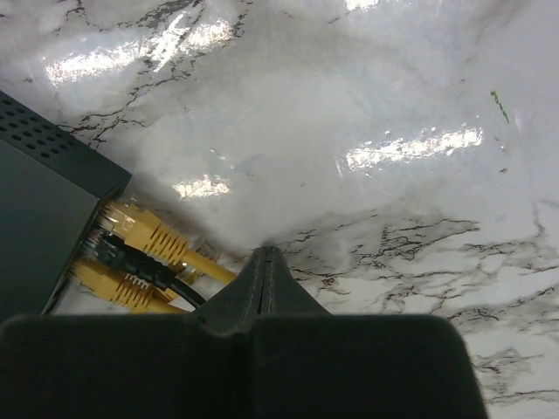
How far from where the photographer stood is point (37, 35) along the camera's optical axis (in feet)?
0.383

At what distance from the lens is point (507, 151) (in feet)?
0.415

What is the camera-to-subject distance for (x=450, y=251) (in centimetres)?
14.7

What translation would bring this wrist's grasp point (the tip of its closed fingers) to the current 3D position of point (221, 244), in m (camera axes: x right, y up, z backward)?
(-0.020, 0.005, -0.001)

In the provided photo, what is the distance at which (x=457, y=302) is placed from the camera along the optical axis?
0.520ft

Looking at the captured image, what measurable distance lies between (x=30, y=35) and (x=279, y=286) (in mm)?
120

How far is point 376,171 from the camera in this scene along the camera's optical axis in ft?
0.434

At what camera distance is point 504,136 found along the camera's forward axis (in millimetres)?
124

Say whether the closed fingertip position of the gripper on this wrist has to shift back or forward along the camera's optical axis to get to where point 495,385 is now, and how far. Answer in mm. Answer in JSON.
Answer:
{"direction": "forward", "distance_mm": 33}

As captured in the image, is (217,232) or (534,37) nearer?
(534,37)

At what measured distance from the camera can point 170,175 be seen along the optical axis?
0.137m

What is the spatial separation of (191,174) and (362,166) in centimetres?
6.7

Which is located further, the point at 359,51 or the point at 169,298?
the point at 169,298

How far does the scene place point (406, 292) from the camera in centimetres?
15.7

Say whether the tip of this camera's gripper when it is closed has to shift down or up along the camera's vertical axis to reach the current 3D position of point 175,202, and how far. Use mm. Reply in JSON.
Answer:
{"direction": "up", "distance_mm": 23}

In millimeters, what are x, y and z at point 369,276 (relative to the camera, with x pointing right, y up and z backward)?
(39, -29, -154)

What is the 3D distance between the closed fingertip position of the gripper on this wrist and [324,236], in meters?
0.026

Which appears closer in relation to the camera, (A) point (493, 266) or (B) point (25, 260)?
(B) point (25, 260)

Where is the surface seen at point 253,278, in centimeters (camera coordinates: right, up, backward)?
(-0.9, -2.1, -10.5)

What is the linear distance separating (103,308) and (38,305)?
0.119 feet

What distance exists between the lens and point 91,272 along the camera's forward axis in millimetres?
138

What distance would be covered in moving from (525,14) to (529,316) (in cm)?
13.0

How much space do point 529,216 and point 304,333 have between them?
0.144 metres

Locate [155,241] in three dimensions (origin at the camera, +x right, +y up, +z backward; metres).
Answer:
(-0.049, -0.012, -0.133)

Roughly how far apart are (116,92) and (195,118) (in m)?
0.030
